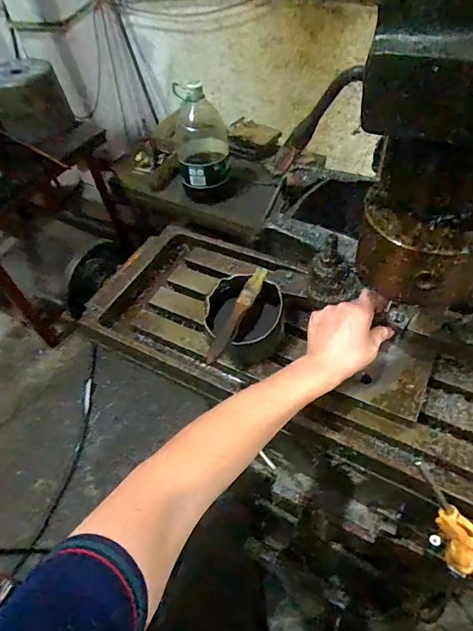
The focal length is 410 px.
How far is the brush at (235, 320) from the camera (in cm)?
51.4
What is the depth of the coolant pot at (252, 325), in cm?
54.8
